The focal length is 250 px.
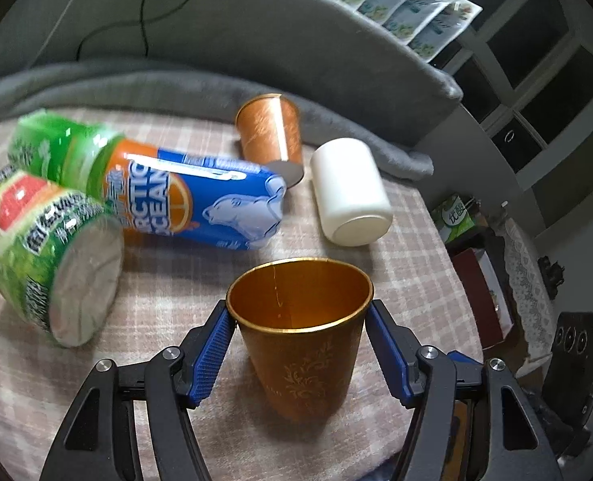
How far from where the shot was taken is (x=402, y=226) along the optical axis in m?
0.34

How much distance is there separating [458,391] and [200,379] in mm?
89

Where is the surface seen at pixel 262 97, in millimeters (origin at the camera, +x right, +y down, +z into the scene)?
(-35, -147, 223)

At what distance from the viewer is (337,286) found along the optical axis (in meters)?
0.14

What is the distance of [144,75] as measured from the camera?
193 mm

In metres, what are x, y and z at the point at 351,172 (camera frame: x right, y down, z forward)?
(0.052, -0.064, 0.224)

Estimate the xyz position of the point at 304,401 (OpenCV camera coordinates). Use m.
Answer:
(0.004, 0.085, 0.111)

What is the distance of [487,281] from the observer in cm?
67.1

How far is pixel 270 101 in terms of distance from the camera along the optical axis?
0.22 metres

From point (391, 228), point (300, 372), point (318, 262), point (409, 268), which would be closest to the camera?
point (300, 372)

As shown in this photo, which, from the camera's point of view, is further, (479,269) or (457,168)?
(479,269)

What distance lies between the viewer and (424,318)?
0.26 metres

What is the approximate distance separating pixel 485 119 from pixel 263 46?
6.237ft

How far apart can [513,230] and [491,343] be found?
0.57m

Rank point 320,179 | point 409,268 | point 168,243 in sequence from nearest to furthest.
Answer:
1. point 168,243
2. point 320,179
3. point 409,268

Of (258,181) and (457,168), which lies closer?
(258,181)

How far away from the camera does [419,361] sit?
0.07 m

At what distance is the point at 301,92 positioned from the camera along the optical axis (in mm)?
306

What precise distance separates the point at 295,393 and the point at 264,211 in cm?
11.1

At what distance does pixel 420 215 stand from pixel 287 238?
0.886 ft

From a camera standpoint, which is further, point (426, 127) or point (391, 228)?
point (426, 127)

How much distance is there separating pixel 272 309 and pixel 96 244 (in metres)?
0.11

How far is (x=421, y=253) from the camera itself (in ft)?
1.08
